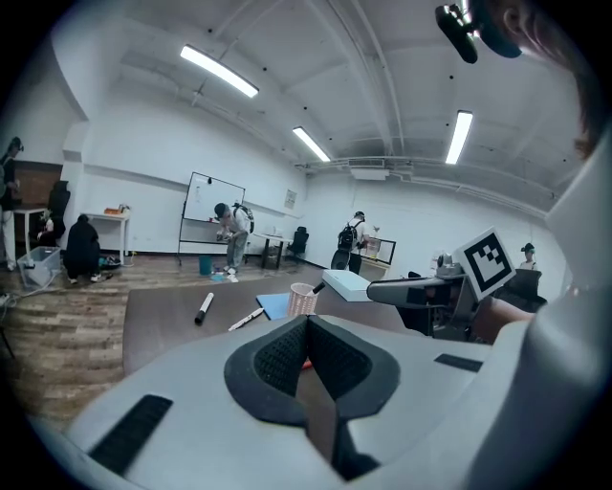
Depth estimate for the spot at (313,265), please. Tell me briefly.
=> Looks like 15.3 feet.
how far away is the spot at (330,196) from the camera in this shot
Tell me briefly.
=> Close to 14.8 feet.
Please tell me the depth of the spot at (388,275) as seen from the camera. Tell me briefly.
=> The spot at (388,275) sits about 11.0 feet away.
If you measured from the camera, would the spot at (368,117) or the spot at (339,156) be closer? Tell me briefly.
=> The spot at (368,117), by the look of it.
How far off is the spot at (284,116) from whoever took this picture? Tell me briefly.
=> Estimated at 8.1 feet.
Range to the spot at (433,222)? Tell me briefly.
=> 9.3 feet.
